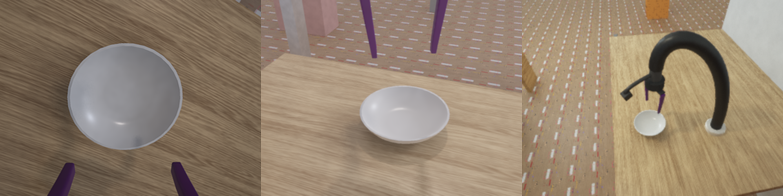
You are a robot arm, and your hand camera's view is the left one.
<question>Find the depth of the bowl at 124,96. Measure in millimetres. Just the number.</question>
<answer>273</answer>
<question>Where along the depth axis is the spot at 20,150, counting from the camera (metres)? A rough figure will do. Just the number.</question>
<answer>0.30</answer>
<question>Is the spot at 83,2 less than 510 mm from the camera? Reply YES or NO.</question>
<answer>YES</answer>
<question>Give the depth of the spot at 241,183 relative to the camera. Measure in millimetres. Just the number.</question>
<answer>351</answer>
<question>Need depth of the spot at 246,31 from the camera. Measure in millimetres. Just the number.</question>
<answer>253</answer>
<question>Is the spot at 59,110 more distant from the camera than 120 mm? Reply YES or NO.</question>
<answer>YES</answer>
